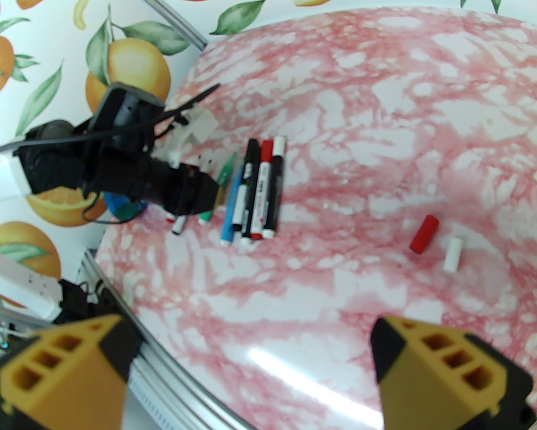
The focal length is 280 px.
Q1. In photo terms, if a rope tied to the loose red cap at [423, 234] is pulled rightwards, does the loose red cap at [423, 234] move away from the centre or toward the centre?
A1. away from the centre

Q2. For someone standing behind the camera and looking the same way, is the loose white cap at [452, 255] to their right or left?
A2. right

